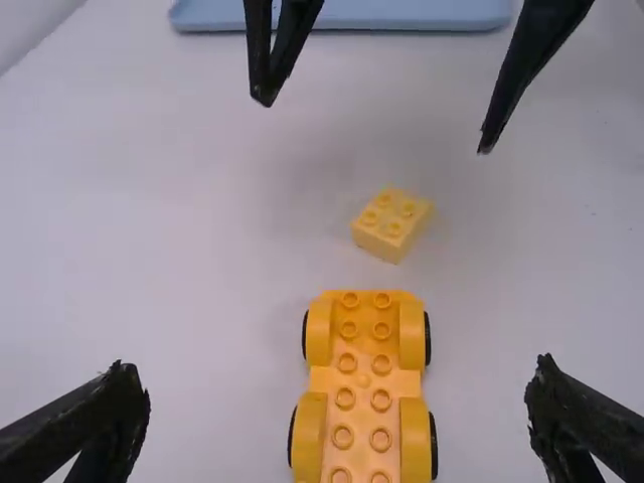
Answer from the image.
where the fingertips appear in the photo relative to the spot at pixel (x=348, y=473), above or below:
above
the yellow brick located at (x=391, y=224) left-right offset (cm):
3.5 right
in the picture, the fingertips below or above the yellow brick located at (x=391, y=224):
below
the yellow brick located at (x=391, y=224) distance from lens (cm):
22.6
